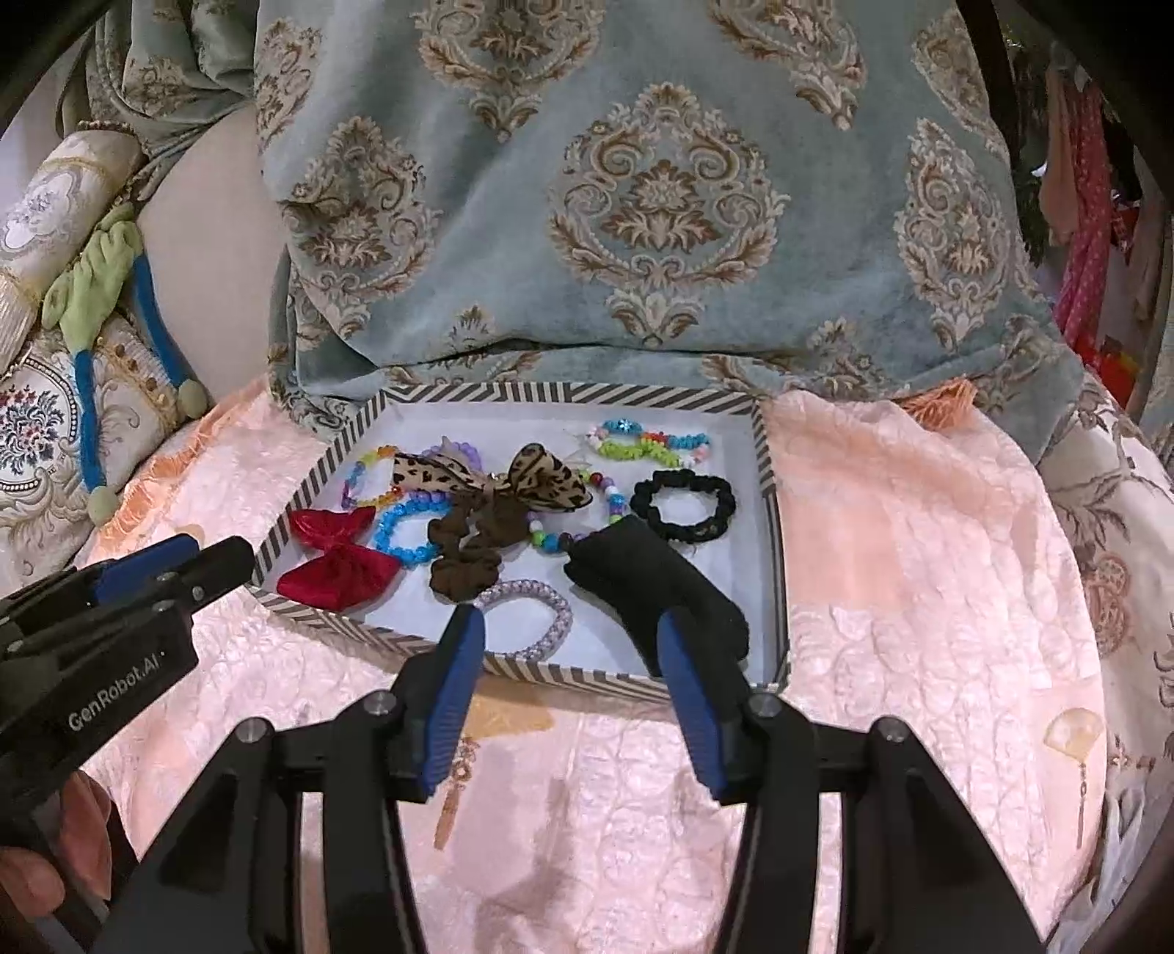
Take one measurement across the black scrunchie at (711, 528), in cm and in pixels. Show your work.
Physical span ≈ 6.6 cm
Opposite edges: (633, 493), (731, 518)
Apparent span = √((731 − 633)² + (518 − 493)²) = 101 px
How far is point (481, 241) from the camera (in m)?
0.37
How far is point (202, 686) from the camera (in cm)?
21.0
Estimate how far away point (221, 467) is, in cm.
40.5
